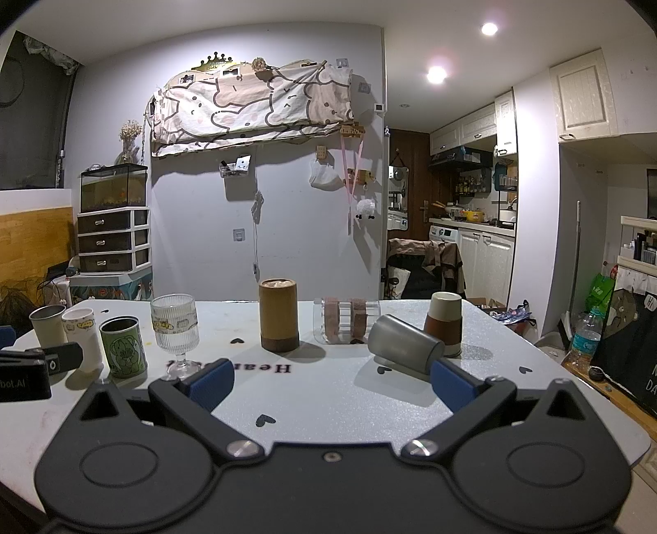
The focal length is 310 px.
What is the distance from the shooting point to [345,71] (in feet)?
3.698

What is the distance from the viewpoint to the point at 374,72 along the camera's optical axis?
117.1cm

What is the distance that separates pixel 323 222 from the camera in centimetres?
133.3

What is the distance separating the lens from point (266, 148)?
48.25 inches

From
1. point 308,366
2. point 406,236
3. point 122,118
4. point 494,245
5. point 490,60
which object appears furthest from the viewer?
point 406,236

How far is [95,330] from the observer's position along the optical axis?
0.389 m

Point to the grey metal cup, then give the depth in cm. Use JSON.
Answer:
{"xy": [405, 349], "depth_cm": 45.7}

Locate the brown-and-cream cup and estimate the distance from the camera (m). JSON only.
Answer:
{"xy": [444, 323], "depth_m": 0.493}

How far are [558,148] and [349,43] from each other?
4.126 feet

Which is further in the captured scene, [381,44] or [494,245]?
[494,245]

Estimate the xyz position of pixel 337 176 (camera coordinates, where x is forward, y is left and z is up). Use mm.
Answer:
(1280, -7, 476)

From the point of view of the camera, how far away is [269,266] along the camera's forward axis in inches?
53.48

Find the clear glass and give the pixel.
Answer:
(347,321)

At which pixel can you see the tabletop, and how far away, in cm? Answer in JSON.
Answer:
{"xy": [329, 394], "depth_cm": 40.1}

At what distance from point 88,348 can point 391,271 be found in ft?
4.299

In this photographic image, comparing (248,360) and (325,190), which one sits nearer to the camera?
(248,360)

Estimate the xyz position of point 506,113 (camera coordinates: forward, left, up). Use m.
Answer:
(1.696, -1.232, 1.235)

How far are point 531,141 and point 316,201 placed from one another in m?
1.448

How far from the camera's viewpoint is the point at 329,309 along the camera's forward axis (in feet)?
1.857

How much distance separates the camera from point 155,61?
103.2 centimetres

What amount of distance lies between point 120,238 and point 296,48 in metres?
1.168
